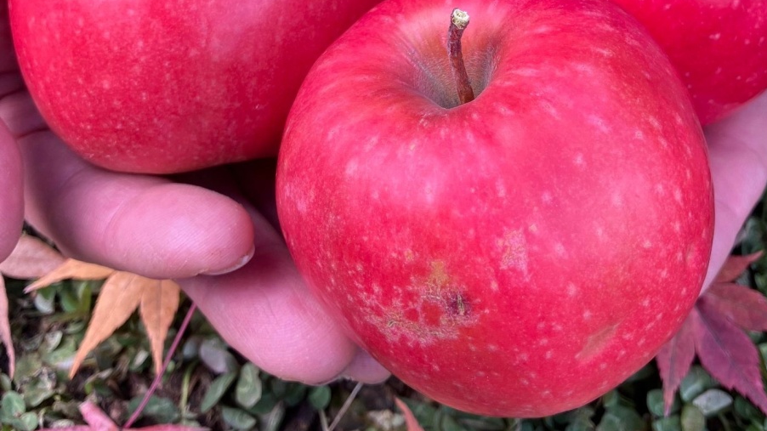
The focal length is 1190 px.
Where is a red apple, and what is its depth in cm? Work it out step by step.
Position in the image: (498, 191)
Edges: (379, 4), (621, 378)
Apparent size = sqrt((621 - 379)**2 + (378 - 4)**2) = 445 px
Physical size ~ 7.4 cm
Depth = focal length * physical size / apparent size = 1190 * 7.4 / 445 = 19.8 cm
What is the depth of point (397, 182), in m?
0.194
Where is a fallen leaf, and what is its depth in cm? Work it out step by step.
Position in the image: (120, 305)
Edges: (31, 283), (173, 320)
Apparent size = sqrt((173 - 31)**2 + (320 - 283)**2) = 147 px
Physical size ~ 3.6 cm
Depth = focal length * physical size / apparent size = 1190 * 3.6 / 147 = 29.1 cm
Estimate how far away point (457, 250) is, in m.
0.192
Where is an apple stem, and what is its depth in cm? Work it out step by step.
Position in the image: (457, 57)
Edges: (455, 9), (463, 103)
Apparent size = sqrt((463 - 455)**2 + (103 - 9)**2) = 94 px
Physical size ~ 1.6 cm
Depth = focal length * physical size / apparent size = 1190 * 1.6 / 94 = 20.3 cm
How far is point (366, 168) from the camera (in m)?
0.196
